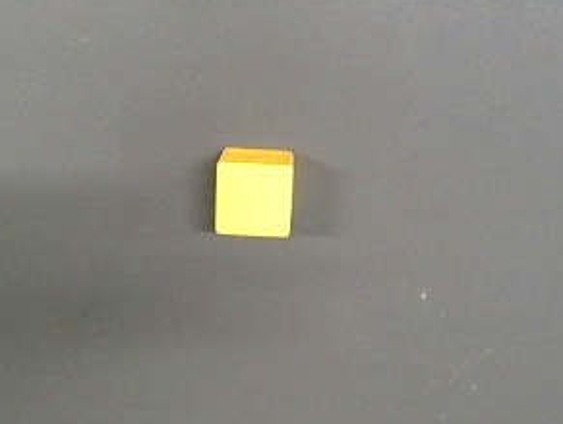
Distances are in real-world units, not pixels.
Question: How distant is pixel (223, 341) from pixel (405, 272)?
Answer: 5.9 in

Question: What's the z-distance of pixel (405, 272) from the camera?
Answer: 22.4 in

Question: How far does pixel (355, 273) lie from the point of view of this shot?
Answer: 22.4 in

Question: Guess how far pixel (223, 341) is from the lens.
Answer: 22.9 in

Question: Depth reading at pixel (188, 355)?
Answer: 23.1 in

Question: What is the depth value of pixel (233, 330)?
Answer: 22.9 in

